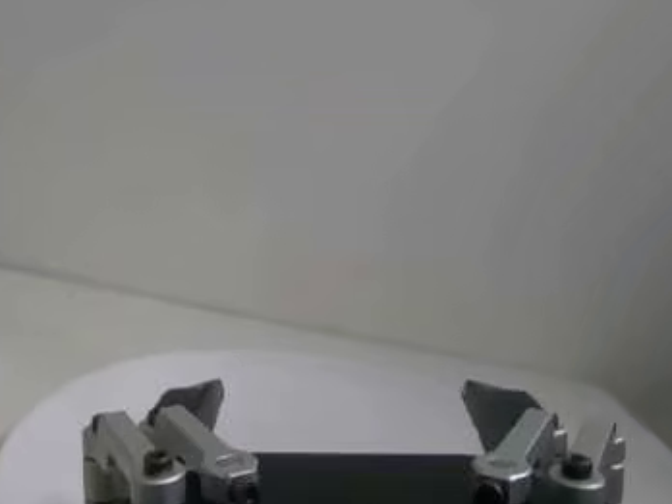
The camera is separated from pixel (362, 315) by 63.7 centimeters.
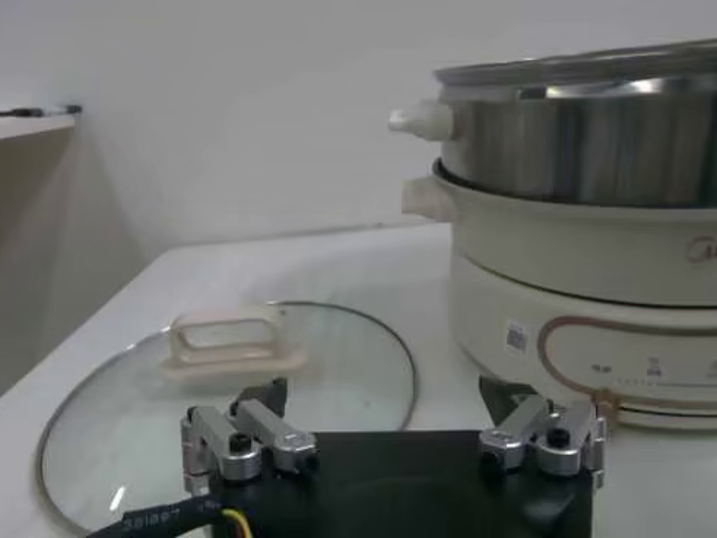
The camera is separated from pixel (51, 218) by 74.5 centimeters.
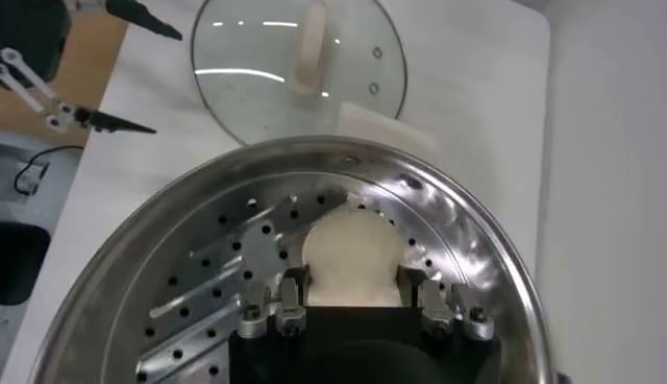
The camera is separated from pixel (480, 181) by 47.7 centimeters.
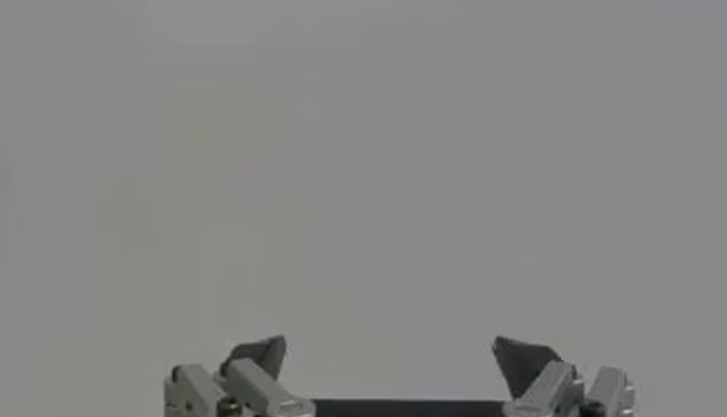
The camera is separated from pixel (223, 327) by 46.9 centimeters.
